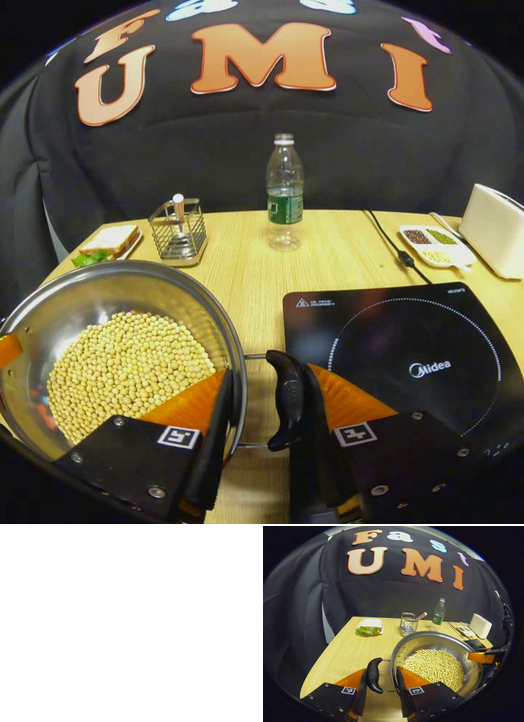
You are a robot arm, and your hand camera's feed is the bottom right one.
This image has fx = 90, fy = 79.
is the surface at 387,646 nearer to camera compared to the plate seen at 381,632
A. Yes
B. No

A

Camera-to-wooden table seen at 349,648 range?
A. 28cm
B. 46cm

A

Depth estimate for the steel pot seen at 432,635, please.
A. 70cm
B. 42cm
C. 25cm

C

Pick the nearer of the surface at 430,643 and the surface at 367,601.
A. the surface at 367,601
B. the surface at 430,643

B

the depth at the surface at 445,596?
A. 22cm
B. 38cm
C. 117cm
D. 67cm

D

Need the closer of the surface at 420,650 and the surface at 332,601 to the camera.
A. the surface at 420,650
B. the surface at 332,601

A

